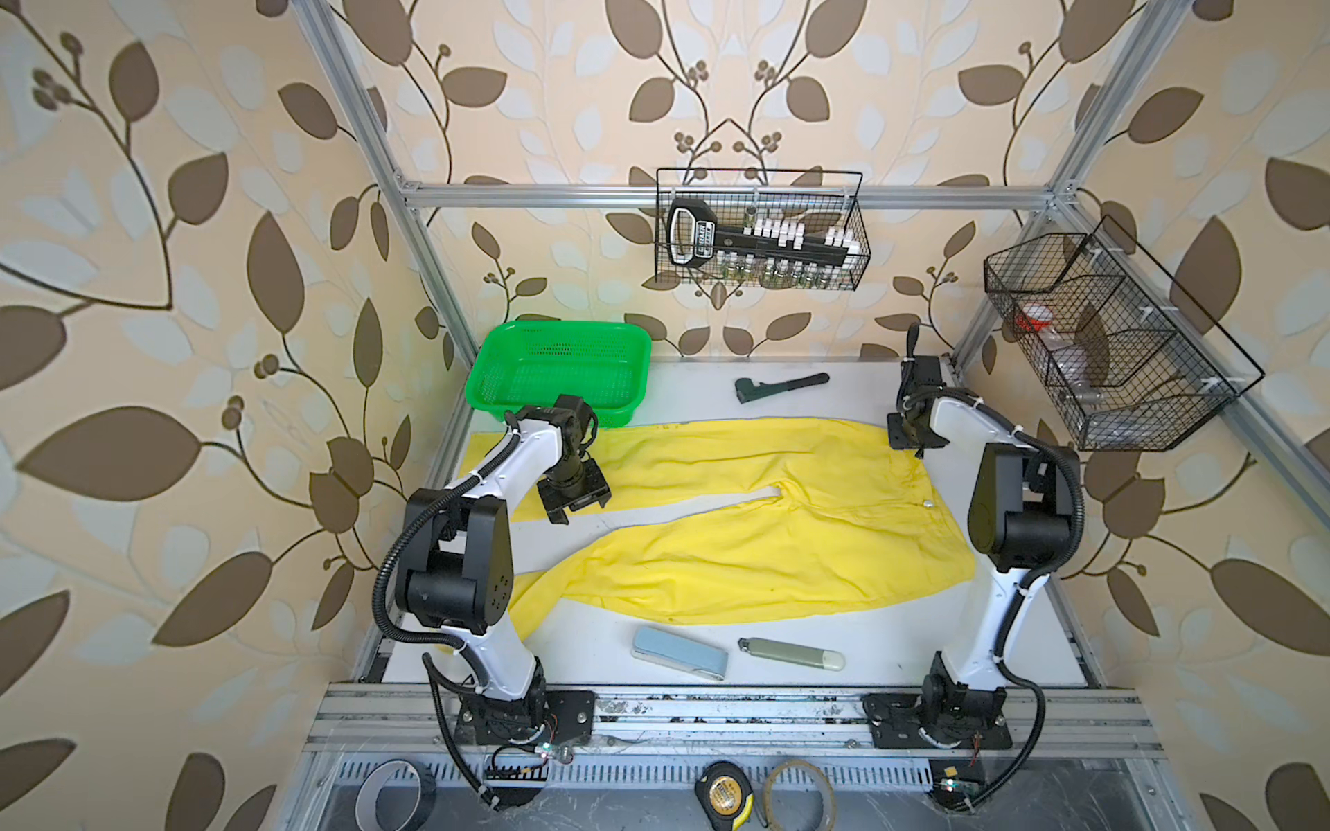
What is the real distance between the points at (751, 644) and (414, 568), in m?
0.55
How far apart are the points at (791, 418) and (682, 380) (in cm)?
28.7
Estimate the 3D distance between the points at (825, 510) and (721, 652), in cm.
33.3
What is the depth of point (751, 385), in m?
1.17
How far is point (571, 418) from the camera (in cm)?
70.6
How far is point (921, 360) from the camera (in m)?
0.84
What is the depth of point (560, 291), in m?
1.11
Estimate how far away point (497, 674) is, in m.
0.59
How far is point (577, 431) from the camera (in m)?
0.72
